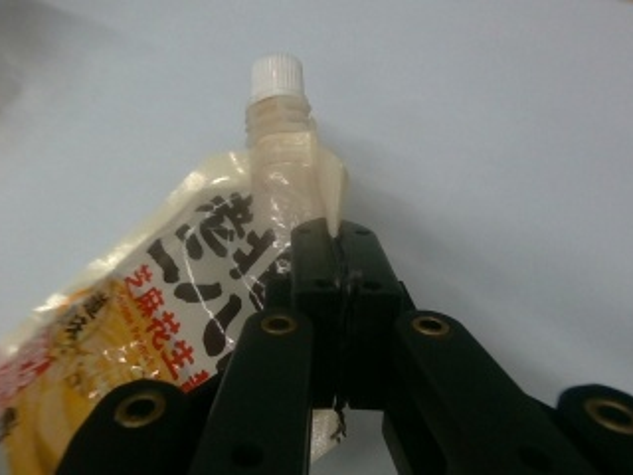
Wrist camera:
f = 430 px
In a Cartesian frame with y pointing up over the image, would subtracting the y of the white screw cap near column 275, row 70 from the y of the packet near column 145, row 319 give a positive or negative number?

negative

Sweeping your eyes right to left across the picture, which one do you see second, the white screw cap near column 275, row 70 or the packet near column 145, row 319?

the packet

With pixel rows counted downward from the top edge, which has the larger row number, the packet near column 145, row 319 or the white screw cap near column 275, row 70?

the packet

